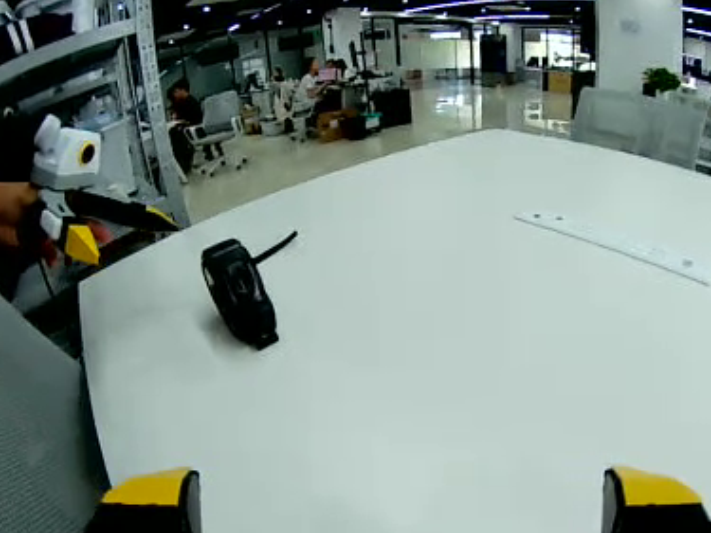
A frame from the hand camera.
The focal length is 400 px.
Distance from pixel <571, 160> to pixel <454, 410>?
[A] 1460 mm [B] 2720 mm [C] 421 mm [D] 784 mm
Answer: D
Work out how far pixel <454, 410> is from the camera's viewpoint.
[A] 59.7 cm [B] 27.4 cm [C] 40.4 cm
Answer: B
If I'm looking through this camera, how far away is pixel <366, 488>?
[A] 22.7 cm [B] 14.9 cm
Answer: A
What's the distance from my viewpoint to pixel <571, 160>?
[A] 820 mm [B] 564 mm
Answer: A
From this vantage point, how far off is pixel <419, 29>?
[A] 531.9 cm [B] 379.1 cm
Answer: A
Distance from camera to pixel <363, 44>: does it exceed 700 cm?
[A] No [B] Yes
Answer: A
